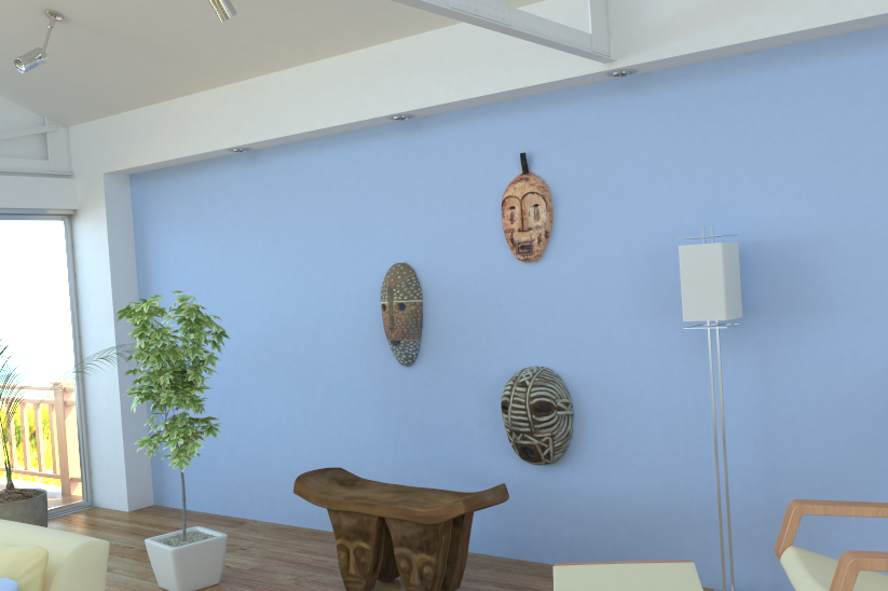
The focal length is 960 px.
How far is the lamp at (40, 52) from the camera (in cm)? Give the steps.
Endpoints: (59, 13), (21, 72)
Actual size ≈ 36.2 cm
Size in pixels = sqrt((59 - 21)^2 + (72 - 13)^2) = 70 px
Distance from the camera = focal length * actual size / size in pixels = 960 * 36.2 / 70 = 496.5 cm
